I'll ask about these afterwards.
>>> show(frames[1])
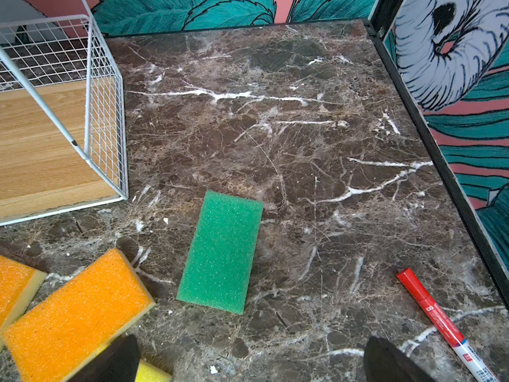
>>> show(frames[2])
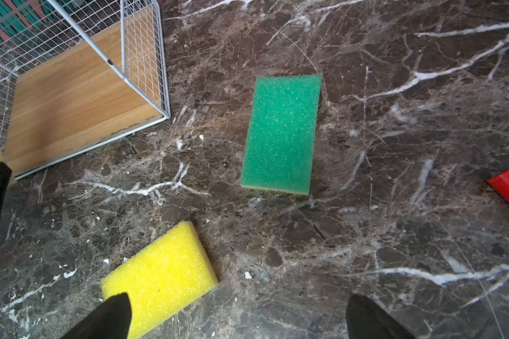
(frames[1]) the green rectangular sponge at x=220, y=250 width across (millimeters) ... 68
